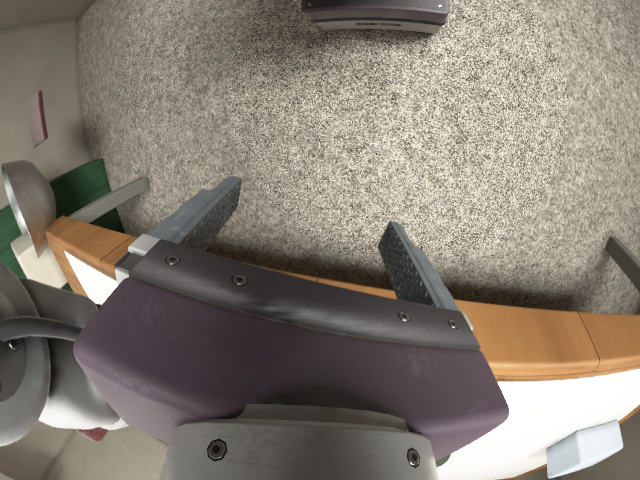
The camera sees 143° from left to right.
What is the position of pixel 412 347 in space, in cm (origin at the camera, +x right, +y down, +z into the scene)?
(2.5, 2.9, 6.2)

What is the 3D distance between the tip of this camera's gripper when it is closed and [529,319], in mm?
473

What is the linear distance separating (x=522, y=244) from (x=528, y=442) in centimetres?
78.1

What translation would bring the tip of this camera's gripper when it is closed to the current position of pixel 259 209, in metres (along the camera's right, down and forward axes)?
(-0.277, -0.123, 0.983)

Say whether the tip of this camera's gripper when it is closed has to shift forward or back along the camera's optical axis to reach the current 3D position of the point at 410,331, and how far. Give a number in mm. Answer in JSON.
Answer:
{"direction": "back", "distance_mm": 116}

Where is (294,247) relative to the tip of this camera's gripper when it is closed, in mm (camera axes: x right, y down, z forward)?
(-117, 55, 1035)

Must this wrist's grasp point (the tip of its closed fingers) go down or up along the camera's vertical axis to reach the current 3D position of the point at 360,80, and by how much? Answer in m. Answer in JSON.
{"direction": "up", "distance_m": 0.535}

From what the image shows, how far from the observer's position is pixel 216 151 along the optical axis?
1.07 meters

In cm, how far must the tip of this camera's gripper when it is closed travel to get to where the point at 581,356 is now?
54.1

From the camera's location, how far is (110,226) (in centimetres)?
153.3

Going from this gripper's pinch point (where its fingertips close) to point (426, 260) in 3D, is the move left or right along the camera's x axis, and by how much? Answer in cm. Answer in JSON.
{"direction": "right", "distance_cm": 6.8}

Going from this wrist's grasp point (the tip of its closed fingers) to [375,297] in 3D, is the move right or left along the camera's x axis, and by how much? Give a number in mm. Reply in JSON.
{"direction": "right", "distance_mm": 22}

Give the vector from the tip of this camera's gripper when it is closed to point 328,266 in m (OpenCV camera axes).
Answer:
(0.045, 0.146, 1.033)

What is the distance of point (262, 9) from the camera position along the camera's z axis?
68.8 cm

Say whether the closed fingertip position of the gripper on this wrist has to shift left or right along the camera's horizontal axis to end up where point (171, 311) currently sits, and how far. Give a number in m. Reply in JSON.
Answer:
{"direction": "left", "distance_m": 0.029}

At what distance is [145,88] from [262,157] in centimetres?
84.4

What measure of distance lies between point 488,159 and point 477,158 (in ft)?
0.15

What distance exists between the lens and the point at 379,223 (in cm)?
102.7

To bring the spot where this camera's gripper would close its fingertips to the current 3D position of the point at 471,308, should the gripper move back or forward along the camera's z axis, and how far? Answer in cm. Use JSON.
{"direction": "forward", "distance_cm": 21.8}

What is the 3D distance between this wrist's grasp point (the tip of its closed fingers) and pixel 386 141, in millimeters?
786
